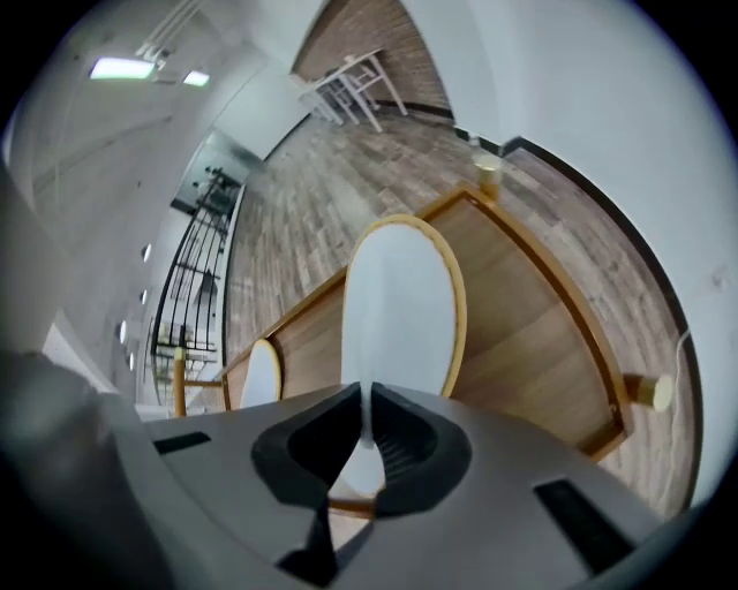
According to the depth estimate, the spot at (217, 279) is 2.59 m from the camera.
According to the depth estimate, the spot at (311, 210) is 1.60 m from the camera.
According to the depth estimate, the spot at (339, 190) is 1.45 m from the camera.
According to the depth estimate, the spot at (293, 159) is 2.52 m from the camera.
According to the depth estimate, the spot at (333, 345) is 0.21 m from the camera.
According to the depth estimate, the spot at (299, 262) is 1.48 m from the camera.
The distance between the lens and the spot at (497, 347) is 0.12 m.
